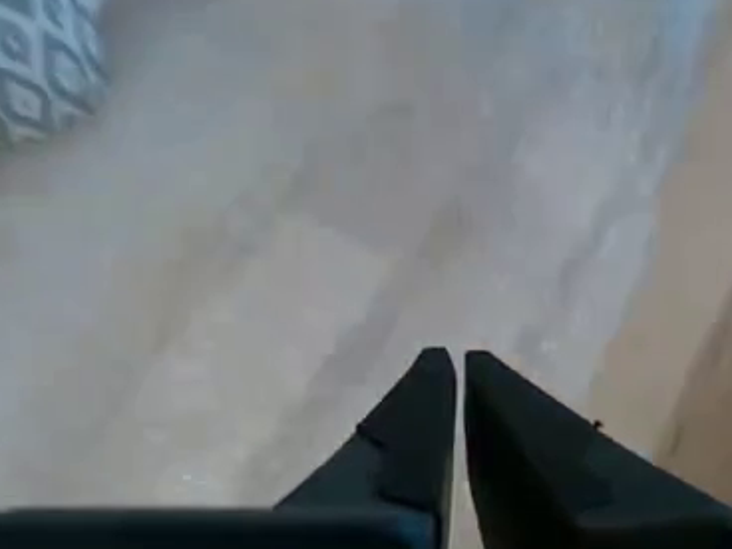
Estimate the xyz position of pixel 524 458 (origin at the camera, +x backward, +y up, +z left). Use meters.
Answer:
(-0.069, -0.020, -0.017)

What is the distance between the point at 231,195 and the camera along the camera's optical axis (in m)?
0.232

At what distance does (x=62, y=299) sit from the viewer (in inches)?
8.87

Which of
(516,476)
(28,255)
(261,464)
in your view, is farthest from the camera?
(28,255)

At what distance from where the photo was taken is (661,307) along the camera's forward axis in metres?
0.192

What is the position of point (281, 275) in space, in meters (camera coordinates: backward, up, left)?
(-0.216, 0.000, 0.028)

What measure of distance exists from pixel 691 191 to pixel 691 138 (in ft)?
0.069

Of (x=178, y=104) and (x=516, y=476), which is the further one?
(x=178, y=104)

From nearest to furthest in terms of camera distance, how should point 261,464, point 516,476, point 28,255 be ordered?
point 516,476 → point 261,464 → point 28,255

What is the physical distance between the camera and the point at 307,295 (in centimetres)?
21.1

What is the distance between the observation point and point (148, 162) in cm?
24.4

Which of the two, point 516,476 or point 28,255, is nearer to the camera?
point 516,476

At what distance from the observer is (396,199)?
8.66 inches

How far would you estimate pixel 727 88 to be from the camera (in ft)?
0.715

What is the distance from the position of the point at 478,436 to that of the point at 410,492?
0.030 m

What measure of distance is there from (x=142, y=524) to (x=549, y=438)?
0.162 feet

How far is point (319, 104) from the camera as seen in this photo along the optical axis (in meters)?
0.243

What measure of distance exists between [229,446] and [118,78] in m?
0.160

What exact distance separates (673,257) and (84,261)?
0.198 meters

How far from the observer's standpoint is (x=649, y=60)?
0.228 meters

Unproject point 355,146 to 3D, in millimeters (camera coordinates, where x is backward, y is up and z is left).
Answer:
(-232, 46, 4)

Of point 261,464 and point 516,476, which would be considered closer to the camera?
point 516,476
